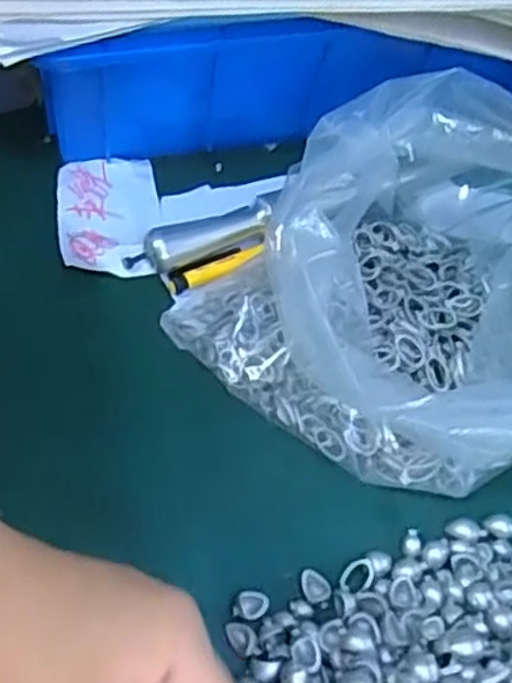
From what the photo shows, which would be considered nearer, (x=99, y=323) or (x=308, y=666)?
(x=308, y=666)

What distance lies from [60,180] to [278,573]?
21.8 cm

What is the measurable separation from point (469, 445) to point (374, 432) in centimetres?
3.6

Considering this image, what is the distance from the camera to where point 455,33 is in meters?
0.349

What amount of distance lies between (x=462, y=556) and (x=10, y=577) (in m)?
0.183

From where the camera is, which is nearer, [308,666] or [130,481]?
[308,666]

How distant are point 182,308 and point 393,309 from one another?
0.313 ft

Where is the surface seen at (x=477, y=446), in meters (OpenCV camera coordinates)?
(0.085, 0.040, 0.336)

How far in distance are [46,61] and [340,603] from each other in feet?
0.836

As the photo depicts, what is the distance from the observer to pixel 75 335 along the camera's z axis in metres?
0.361

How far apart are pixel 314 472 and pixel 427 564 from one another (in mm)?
54

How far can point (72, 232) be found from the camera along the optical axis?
1.264ft

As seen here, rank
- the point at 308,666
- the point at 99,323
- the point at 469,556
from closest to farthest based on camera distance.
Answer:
1. the point at 308,666
2. the point at 469,556
3. the point at 99,323

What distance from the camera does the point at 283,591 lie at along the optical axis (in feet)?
1.050

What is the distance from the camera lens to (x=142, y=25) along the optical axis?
33.9 centimetres

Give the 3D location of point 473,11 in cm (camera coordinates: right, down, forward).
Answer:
(8.9, -13.8, 33.7)

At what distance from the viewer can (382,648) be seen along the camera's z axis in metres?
0.301

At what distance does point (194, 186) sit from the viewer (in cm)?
41.4

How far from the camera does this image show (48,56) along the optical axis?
0.335m

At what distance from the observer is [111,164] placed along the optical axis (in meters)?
0.412

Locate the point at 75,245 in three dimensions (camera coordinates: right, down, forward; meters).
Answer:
(-0.090, -0.047, 0.382)

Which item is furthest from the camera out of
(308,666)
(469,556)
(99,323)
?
(99,323)

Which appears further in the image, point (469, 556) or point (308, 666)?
point (469, 556)
